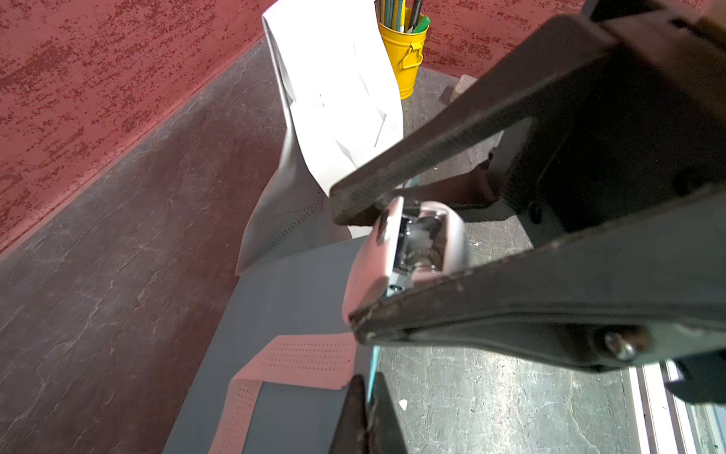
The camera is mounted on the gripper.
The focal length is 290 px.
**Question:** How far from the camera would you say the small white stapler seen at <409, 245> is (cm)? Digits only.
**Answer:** 7.9

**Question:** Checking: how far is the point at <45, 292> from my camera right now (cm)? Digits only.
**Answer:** 32.1

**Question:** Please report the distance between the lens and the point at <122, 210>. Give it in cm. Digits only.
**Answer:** 38.2

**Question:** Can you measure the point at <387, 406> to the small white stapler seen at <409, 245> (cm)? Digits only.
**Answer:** 4.1

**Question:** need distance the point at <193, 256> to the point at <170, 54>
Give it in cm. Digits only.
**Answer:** 33.2

